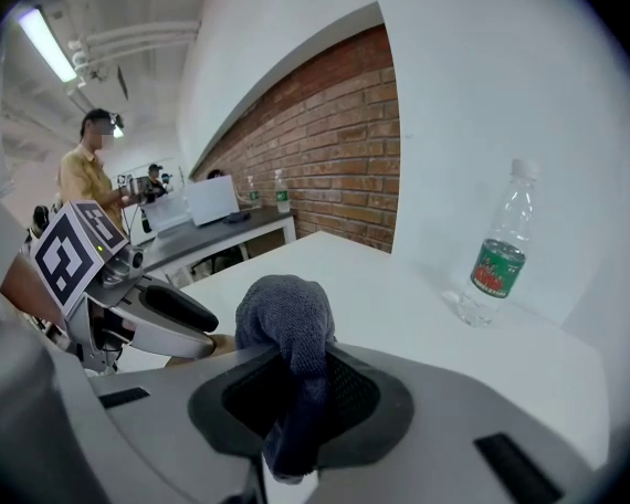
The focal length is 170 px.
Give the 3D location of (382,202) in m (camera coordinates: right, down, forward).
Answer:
(0.233, -0.168, 0.544)

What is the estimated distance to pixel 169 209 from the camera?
98.6 cm

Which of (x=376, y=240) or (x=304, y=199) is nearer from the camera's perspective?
(x=376, y=240)

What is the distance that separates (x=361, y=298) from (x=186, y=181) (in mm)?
4590

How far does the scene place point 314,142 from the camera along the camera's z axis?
64.4 cm

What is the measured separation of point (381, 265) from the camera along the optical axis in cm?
35.1

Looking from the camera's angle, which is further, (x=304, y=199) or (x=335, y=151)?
(x=304, y=199)

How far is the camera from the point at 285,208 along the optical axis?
893mm

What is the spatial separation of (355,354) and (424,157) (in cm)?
34.1

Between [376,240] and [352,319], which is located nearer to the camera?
[352,319]

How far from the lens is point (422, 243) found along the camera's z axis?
0.319 meters

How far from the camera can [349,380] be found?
0.070m

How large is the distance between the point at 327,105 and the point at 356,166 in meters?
0.269

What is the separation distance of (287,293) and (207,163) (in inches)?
105.10

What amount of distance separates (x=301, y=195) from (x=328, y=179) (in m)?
0.207

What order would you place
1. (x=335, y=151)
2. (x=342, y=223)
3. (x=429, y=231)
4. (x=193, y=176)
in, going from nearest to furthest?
(x=429, y=231)
(x=335, y=151)
(x=342, y=223)
(x=193, y=176)

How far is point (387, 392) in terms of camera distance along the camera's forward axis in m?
0.050

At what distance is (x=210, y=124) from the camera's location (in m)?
1.084

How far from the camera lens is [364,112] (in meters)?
0.450

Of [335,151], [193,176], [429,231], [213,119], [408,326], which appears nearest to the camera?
[408,326]

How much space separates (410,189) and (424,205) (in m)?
0.042

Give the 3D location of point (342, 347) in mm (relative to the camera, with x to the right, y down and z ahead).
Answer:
(17, 58, 92)

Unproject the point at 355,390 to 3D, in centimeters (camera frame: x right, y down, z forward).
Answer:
(2.1, 6.7, 6.6)
